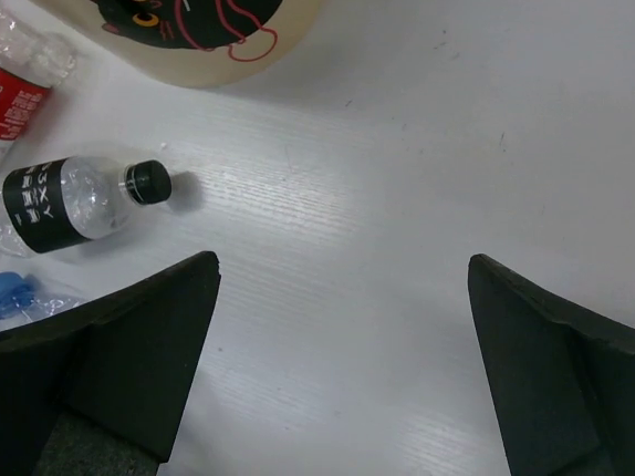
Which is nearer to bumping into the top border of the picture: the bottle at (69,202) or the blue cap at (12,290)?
The bottle
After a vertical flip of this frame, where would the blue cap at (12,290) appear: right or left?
Left
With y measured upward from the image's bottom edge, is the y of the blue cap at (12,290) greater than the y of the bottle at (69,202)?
No
